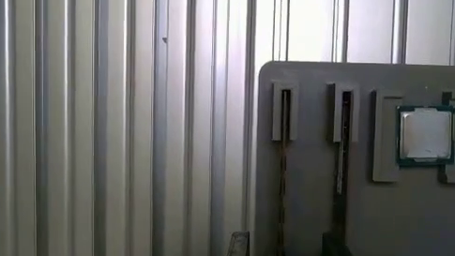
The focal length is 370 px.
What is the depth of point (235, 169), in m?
0.248
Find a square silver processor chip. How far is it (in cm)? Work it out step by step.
Location: (425, 126)
Endpoints: (425, 108), (425, 163)
Span in the image = 163 - 108 = 55 px
Physical span ≈ 3.5 cm
Distance from the camera = focal length * physical span / span in the image = 370 * 3.5 / 55 = 23.5 cm
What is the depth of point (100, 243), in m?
0.252
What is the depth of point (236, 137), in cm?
24.7
